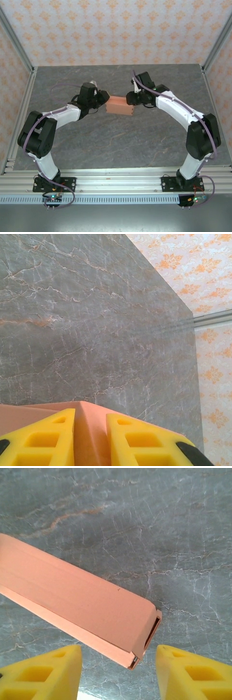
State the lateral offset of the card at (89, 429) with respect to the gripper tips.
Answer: Left 0.1 cm
